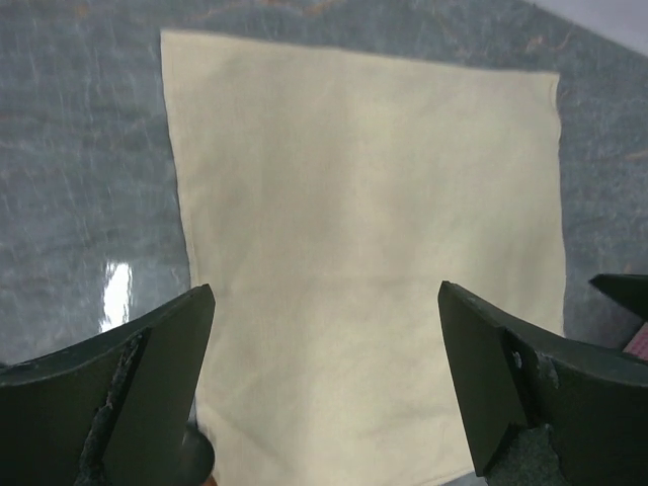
Query: Camera distance of pixel [143, 165], in cm?
Result: 34.5 centimeters
Query: Camera distance of pixel [519, 462], in cm?
Result: 8.7 centimeters
Query: Camera distance of pixel [397, 212], in cm?
Result: 44.0 centimeters
Query: Camera distance of pixel [563, 290], in cm?
Result: 54.1 centimeters
Query: Camera distance of pixel [314, 313], in cm?
Result: 40.4 centimeters
Query: Camera distance of pixel [600, 421], in cm?
Result: 6.1 centimeters
Query: Distance of pixel [552, 19] from the lens, in cm?
Result: 53.2 centimeters
